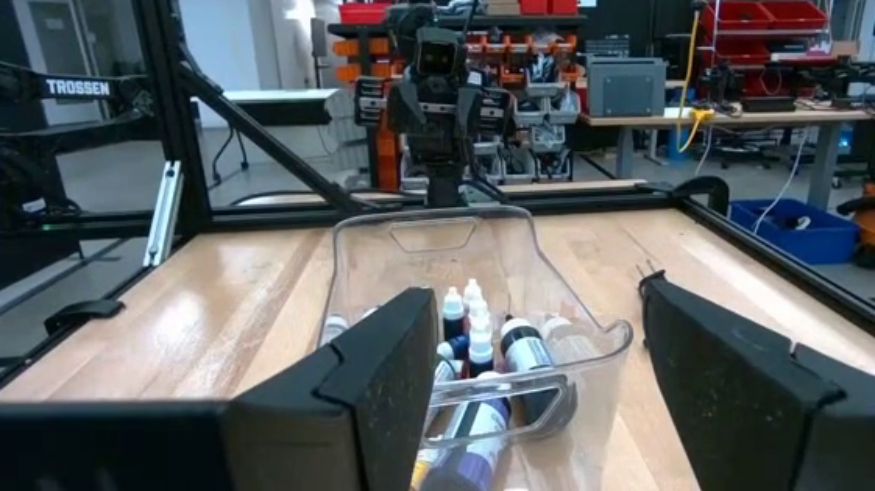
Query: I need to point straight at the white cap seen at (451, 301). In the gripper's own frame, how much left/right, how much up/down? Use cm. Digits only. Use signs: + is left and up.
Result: [4.5, -15.6]
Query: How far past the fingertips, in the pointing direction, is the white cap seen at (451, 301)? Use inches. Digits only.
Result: 10.6
